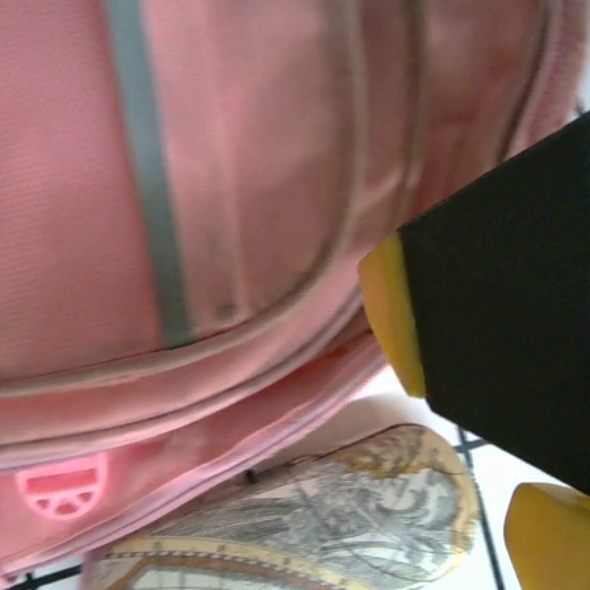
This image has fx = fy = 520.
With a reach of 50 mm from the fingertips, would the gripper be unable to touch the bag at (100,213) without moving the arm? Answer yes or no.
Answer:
Yes.
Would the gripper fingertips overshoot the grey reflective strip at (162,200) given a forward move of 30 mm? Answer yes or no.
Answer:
No.
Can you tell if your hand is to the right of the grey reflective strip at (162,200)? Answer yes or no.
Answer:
Yes.
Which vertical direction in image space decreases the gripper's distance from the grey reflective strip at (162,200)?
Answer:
up
